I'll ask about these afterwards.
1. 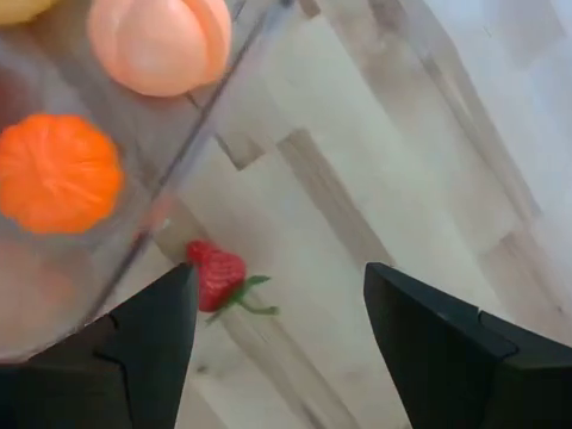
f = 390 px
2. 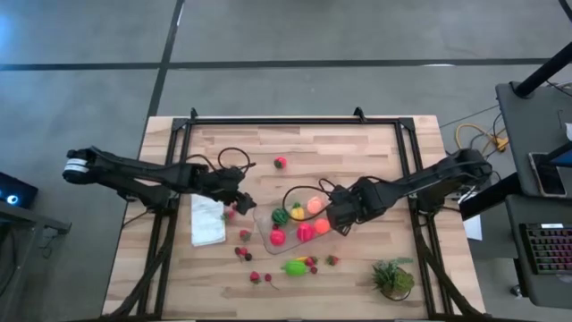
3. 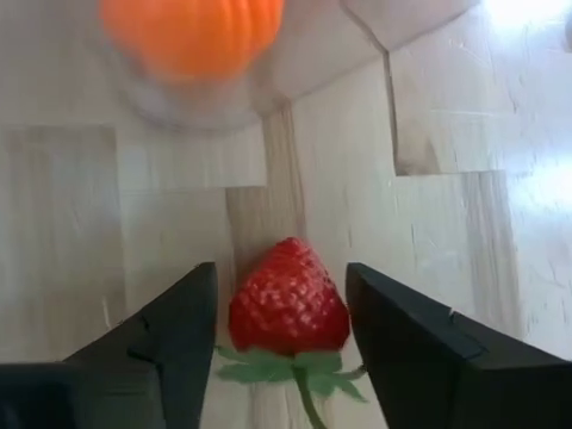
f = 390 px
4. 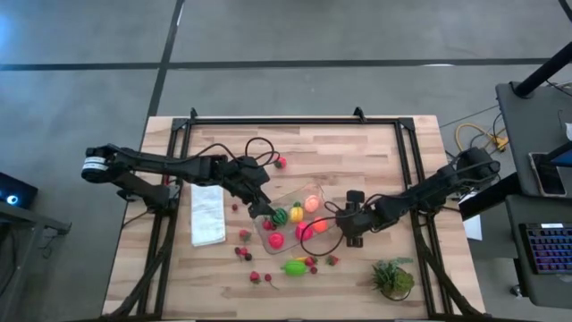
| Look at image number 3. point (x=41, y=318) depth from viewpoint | 99mm |
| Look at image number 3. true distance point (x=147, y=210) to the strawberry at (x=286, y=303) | 48mm |
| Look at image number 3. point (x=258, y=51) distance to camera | 97mm |
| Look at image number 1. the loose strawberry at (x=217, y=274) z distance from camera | 180mm |
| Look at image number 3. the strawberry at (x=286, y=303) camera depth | 93mm |
